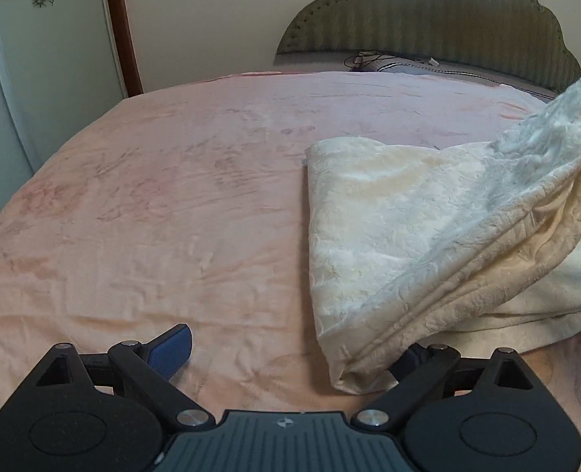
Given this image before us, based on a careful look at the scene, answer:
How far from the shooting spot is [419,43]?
120.0 centimetres

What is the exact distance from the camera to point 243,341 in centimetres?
16.2

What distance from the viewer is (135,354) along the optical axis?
84 millimetres

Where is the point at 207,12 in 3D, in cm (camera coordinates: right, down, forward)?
(-37.6, -105.8, 112.9)

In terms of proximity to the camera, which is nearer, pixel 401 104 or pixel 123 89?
pixel 401 104

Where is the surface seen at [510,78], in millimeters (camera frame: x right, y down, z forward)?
(1237, -909, 1232)

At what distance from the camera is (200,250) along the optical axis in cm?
21.9

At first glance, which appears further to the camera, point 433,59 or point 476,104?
point 433,59

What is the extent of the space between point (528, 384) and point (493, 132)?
0.487 metres

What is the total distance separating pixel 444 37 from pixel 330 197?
155.6cm

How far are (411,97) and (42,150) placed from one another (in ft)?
3.451

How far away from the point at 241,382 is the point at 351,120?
1.296 ft

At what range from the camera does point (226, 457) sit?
46 mm

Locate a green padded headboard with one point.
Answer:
(432,26)

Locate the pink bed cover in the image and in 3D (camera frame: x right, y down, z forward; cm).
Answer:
(156,211), at (-12.1, -2.3, 26.0)

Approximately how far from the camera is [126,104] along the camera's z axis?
0.600m

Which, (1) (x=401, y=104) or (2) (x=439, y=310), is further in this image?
(1) (x=401, y=104)

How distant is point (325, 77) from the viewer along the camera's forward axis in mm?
652

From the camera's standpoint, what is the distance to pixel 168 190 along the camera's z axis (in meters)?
0.286
